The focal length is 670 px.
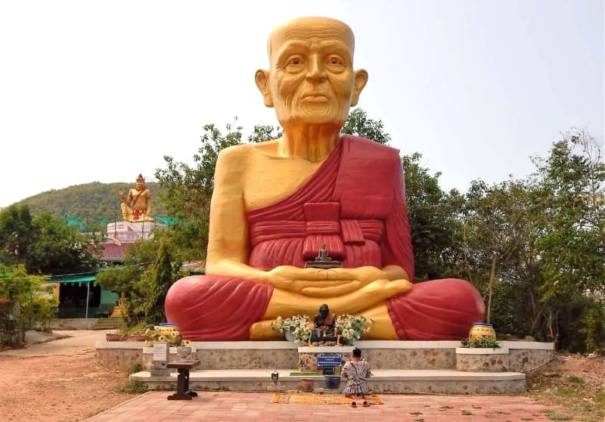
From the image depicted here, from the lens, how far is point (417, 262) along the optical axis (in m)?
17.0

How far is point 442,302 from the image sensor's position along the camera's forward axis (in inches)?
389

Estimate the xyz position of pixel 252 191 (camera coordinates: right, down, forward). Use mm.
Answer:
(-833, -324, 11320)

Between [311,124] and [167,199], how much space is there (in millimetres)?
6852

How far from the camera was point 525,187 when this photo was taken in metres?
16.9

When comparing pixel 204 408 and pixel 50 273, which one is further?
pixel 50 273

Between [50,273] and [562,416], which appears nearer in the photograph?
[562,416]

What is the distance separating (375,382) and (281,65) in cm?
553

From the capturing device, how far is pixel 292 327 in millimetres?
9625

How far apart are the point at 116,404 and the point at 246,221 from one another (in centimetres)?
456

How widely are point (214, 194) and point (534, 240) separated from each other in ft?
27.4

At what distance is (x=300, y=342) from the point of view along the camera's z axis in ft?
30.9

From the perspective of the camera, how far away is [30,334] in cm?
1831

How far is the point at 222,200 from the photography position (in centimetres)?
1130

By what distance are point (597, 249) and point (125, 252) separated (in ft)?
74.0

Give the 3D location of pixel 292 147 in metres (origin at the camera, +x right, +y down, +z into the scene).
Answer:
(-0.18, -1.12, 11.74)

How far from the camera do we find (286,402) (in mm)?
7176

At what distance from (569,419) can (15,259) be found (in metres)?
26.7

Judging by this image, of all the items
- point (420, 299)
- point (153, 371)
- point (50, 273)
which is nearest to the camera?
point (153, 371)

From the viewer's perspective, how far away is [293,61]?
11.2m

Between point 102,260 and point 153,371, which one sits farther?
point 102,260

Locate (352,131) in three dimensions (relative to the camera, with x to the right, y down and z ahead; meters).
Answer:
(1.31, -2.11, 17.83)

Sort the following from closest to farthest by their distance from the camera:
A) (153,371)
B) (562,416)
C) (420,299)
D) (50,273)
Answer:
(562,416), (153,371), (420,299), (50,273)
